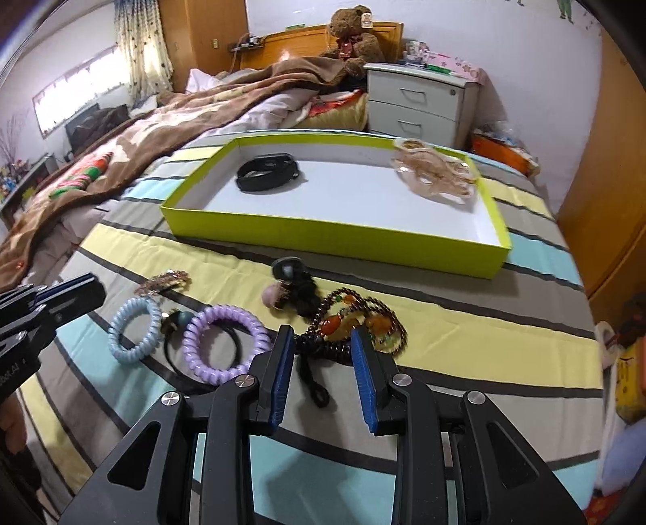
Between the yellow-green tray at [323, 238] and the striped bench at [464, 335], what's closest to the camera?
striped bench
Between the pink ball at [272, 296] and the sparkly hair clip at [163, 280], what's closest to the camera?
pink ball
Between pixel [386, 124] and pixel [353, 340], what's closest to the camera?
pixel [353, 340]
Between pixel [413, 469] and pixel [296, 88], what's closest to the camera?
pixel [413, 469]
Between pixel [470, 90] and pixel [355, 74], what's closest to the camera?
pixel [470, 90]
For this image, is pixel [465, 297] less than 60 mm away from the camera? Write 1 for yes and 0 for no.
0
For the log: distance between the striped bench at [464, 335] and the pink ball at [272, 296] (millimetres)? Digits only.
120
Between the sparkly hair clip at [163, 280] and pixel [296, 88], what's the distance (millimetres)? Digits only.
897
